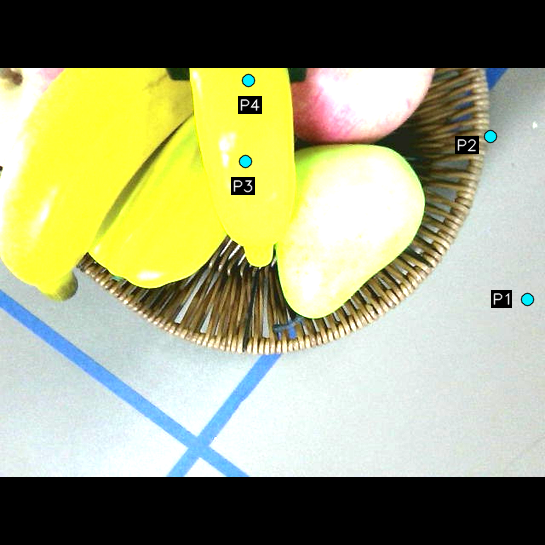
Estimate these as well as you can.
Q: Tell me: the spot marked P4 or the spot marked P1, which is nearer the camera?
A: The spot marked P4
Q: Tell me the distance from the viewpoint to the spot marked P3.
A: 5.5 inches
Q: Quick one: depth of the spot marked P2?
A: 9.5 inches
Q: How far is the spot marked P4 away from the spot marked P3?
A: 1.0 inches
